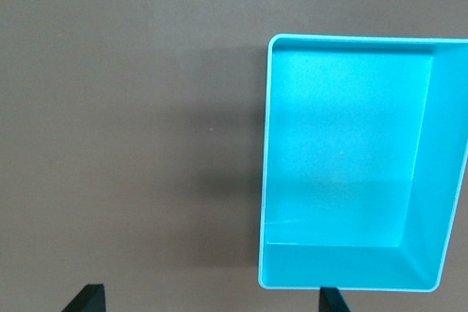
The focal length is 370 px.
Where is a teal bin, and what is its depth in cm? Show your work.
Pixel: (372, 115)
Edges: (263, 159), (464, 167)
Span in the image = √((464 - 263)² + (167 - 159)²) = 201 px
Physical span ≈ 25.4 cm
Depth = focal length · physical span / span in the image = 370 · 25.4 / 201 = 46.8 cm
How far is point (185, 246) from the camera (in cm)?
57.7
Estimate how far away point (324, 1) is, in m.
0.47
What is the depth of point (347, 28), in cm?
47.9
